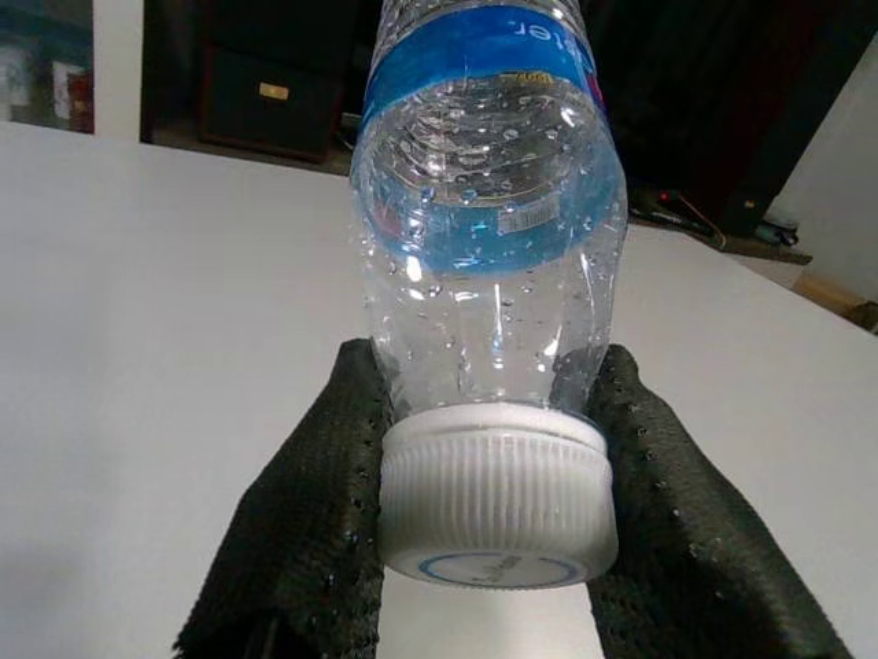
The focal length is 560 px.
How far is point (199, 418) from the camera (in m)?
0.24
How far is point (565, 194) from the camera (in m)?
0.09
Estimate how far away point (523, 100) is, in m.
0.10
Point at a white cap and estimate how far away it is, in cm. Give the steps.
Pixel: (497, 497)
Edge pixels: (380, 496), (612, 496)
Span in the image = 612 − 380 = 232 px
Real span ≈ 2.8 cm
Distance = focal length × real span ÷ span in the image = 560 × 2.8 ÷ 232 = 6.8 cm
